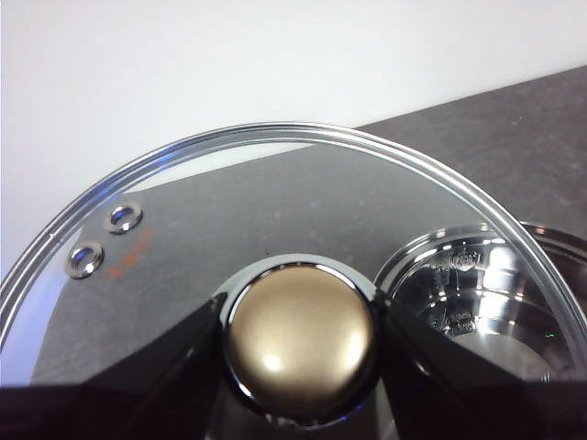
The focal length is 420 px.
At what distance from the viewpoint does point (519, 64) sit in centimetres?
83.3

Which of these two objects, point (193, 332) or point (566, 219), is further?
point (566, 219)

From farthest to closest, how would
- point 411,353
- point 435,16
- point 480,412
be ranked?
point 435,16, point 411,353, point 480,412

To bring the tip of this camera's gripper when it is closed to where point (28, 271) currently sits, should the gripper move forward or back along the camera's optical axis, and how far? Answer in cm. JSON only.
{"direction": "forward", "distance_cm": 2.5}

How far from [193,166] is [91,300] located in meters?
0.328

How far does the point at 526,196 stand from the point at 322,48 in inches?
16.44

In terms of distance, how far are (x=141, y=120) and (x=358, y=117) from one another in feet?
1.351

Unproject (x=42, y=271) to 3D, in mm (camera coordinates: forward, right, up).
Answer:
(176, -109, -22)

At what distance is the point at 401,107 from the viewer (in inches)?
33.20

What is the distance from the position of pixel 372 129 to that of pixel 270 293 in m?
0.801

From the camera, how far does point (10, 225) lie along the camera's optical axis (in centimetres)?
82.7

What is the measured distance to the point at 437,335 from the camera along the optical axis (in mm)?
98

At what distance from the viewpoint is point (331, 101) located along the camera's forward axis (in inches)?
31.70

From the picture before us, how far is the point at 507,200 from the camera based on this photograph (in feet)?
2.089

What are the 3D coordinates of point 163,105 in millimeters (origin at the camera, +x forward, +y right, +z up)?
(746, -244, 205)

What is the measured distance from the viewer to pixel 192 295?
62.1 cm

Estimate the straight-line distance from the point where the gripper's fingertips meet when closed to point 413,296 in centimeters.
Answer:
31.5

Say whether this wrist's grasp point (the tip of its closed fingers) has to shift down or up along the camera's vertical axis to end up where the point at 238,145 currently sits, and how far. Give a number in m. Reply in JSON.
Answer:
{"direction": "up", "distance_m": 0.061}

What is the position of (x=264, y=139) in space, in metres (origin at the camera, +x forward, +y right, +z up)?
(0.186, -0.016, 0.036)

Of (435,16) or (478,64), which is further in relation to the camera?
(478,64)

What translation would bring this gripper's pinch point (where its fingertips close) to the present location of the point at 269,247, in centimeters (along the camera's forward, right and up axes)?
(53.3, -5.0, -1.7)

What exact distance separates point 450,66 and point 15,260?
0.969 metres

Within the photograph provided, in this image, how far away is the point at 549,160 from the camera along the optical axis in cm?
68.2

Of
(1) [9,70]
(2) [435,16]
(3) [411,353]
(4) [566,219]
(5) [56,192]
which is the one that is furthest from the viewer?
(5) [56,192]

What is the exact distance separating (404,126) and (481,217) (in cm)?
72.0

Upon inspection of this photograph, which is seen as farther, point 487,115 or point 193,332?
point 487,115

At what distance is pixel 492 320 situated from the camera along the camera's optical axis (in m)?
0.465
